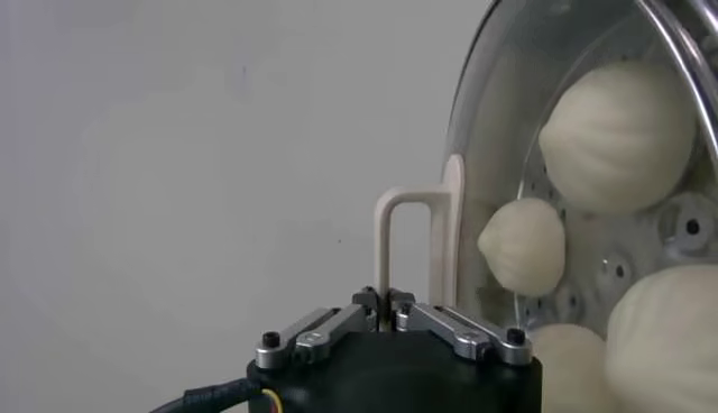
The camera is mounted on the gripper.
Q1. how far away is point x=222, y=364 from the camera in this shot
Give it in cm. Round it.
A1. 58 cm

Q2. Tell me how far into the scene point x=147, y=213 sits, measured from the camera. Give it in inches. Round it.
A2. 21 in

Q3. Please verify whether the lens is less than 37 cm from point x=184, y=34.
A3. no

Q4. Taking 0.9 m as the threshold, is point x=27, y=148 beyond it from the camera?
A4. no

